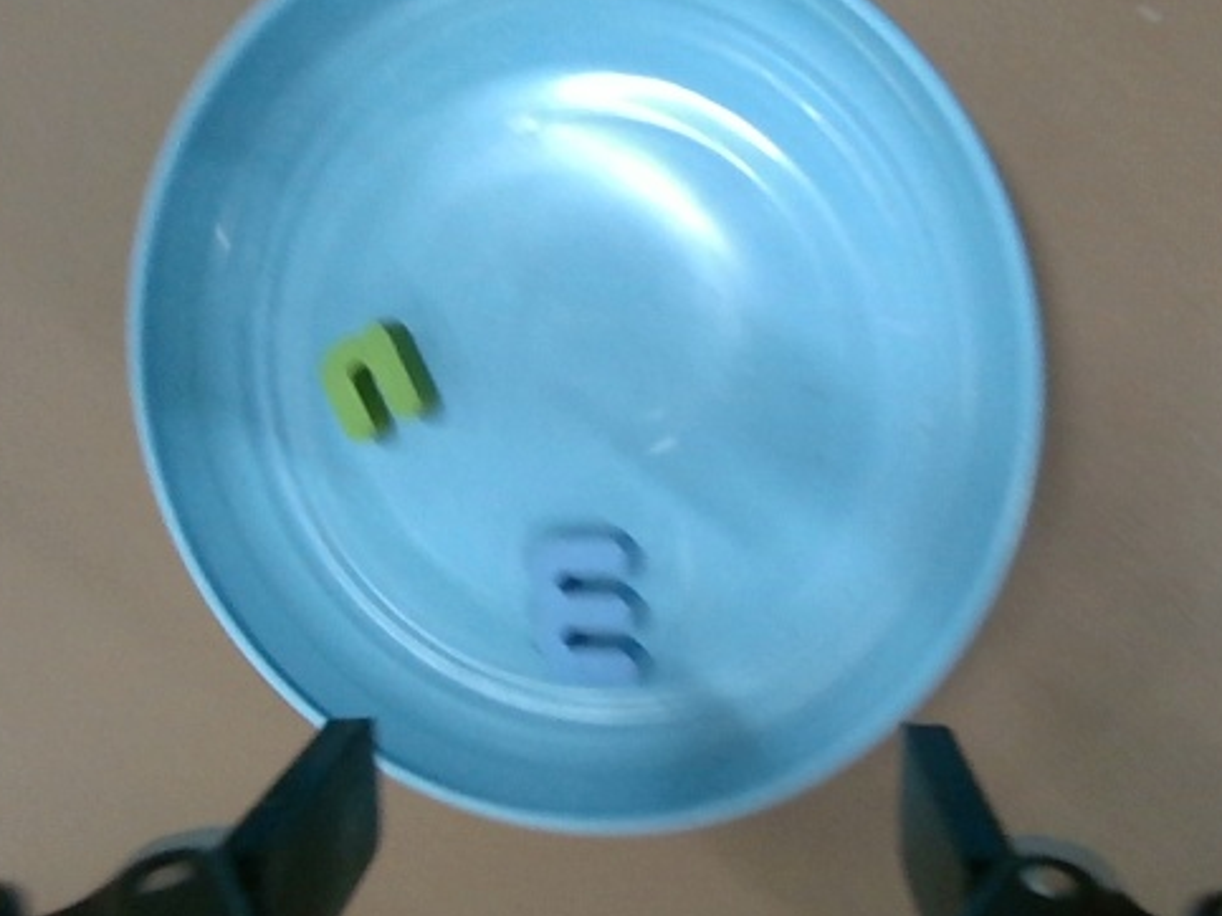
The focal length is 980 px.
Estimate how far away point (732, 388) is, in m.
0.217
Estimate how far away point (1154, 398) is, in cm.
20.5
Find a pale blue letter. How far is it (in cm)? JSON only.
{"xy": [583, 600], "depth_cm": 23.0}
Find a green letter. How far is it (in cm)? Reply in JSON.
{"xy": [378, 378], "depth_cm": 22.9}
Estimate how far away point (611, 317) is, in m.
0.221
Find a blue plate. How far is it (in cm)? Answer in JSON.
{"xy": [944, 254], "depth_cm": 19.3}
